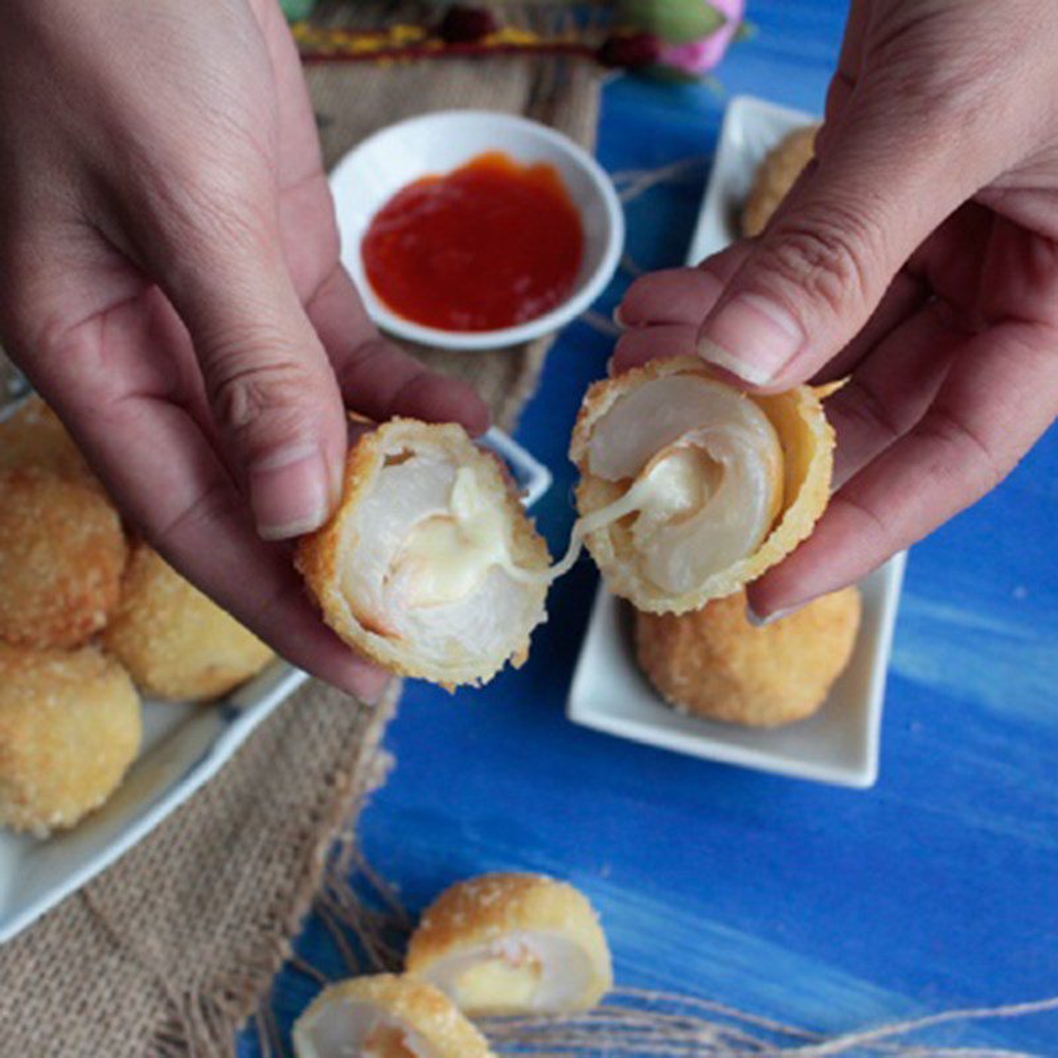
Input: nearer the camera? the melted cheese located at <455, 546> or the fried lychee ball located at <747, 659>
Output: the melted cheese
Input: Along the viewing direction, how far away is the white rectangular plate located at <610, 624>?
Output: 38.5 cm
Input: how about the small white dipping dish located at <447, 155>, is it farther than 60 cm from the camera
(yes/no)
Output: no
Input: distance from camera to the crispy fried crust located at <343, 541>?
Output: 29.5 cm
